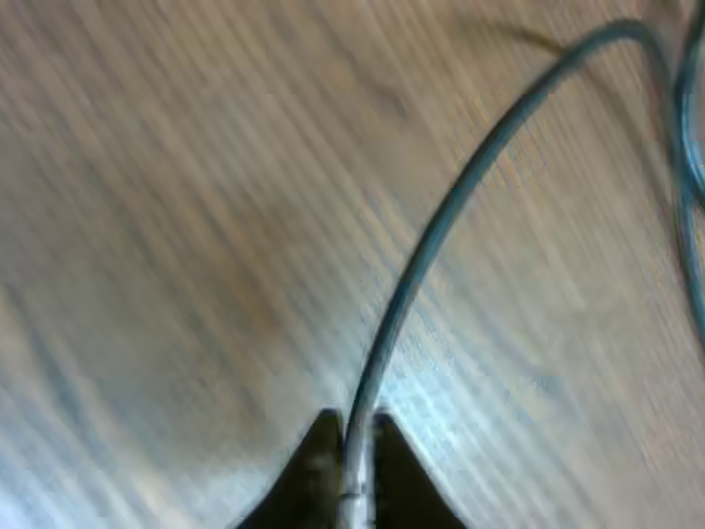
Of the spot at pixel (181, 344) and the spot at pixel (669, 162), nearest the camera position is the spot at pixel (181, 344).
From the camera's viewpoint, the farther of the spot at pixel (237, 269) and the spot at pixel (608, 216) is the spot at pixel (608, 216).
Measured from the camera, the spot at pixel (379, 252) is 0.151 m away.
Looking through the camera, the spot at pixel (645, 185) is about 0.174 m away.
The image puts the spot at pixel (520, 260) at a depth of 0.163 m.
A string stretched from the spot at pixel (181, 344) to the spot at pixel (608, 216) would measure 0.151 m.
